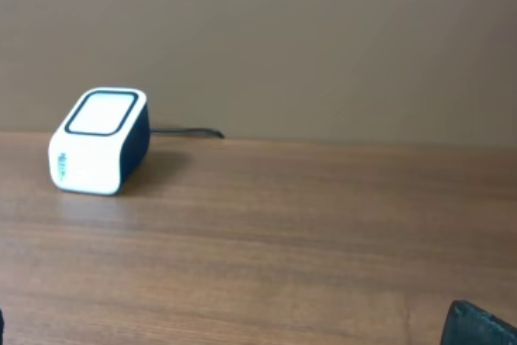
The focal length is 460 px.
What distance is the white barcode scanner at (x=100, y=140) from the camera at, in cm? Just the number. 50.0
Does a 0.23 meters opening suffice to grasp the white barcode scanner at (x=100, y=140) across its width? Yes.
